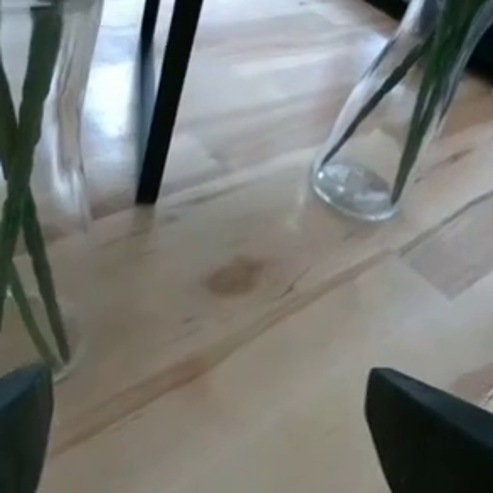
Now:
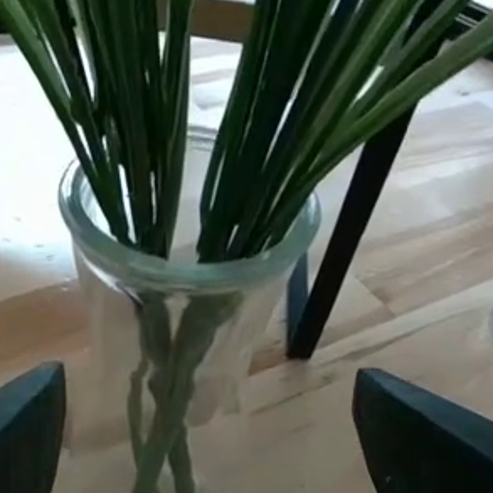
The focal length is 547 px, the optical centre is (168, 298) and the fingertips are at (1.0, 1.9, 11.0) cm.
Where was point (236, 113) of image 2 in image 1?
out of view
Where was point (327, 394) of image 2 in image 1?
[172, 230]
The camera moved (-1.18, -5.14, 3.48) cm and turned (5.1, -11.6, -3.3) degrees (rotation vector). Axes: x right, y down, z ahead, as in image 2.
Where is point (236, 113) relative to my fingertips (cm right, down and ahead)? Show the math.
In image 1: out of view, so can't triangulate
Depth by eye ≈ 9.0 cm
Right of the camera = (x − centre x) × depth / focal length = (236 − 168) × 9.0 / 547 = 1.1 cm
Down from the camera = (y − centre y) × depth / focal length = (113 − 298) × 9.0 / 547 = -3.0 cm
From the fingertips = (right, down, depth) − fingertips = (1.1, -3.0, 9.0) − (1.0, 1.9, 11.0) = (0.1, -4.9, -2.0) cm
Is that point where the fingertips would close? no
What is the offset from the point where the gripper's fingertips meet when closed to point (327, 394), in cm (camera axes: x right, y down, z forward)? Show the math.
In image 1: (172, 230)
Lens distortion: small
Corrected for the turn = (172, 230) rotated by (-5.1, 11.6, 3.3) degrees = (287, 282)
Shift in y = 282 − 394 = -112 px
Pixels from centre = 282 − 298 = -16 px
Depth = (focal length × move down − pixels from centre × move ahead) / shift = (547 × (-5.14) − (-16) × 3.48) / (-112) = (-2811.58 − (-55.68)) / (-112) = -2755.9 / (-112) = 24.6 cm
Right of the camera = (x − centre x) × depth / focal length = (327 − 168) × 24.6 / 547 = 7.2 cm
Down from the camera = (y − centre y) × depth / focal length = (394 − 298) × 24.6 / 547 = 4.3 cm
From the fingertips = (right, down, depth) − fingertips = (7.2, 4.3, 24.6) − (1.0, 1.9, 11.0) = (6.2, 2.4, 13.6) cm
Is that point where the fingertips would close? no
